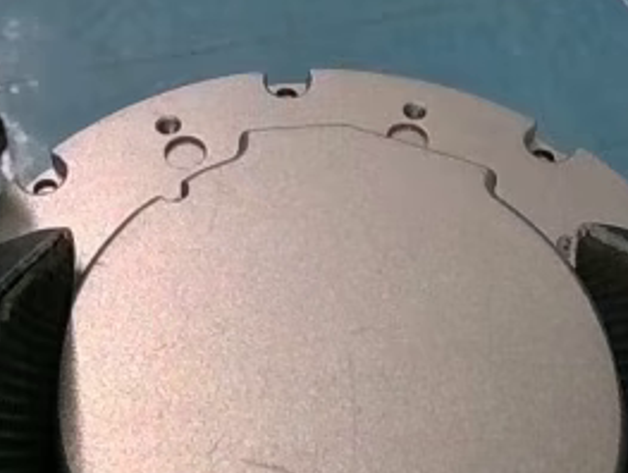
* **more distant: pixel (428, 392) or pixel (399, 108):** pixel (399, 108)
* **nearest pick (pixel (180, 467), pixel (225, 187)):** pixel (180, 467)
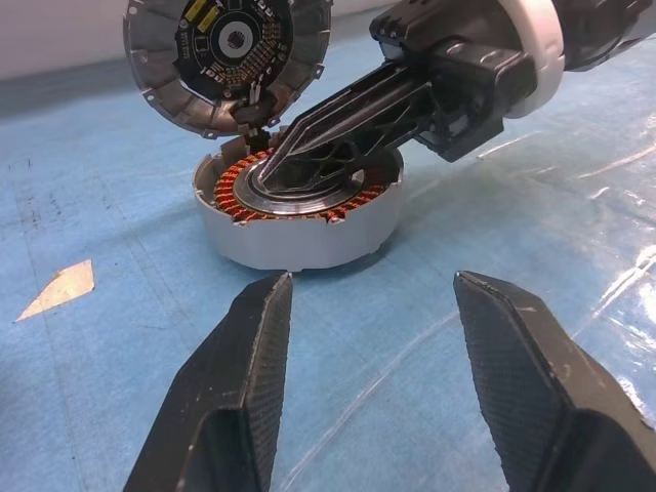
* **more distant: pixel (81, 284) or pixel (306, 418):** pixel (81, 284)
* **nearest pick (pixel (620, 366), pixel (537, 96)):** pixel (620, 366)
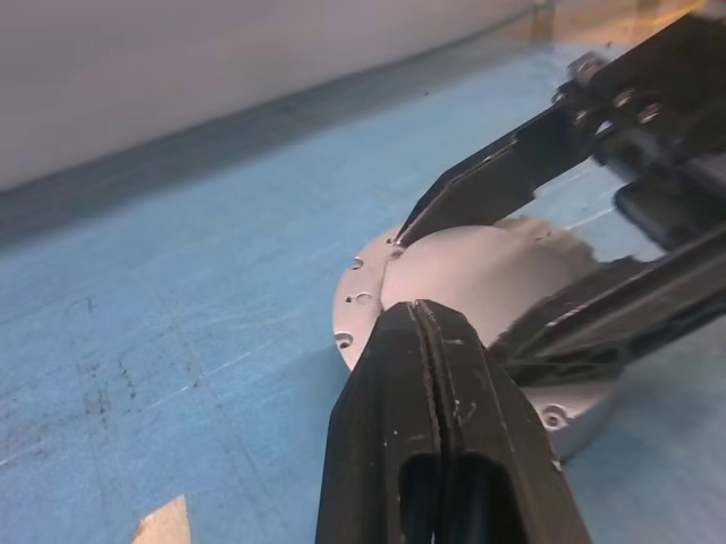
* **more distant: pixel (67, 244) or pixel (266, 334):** pixel (67, 244)
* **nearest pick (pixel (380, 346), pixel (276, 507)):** pixel (380, 346)
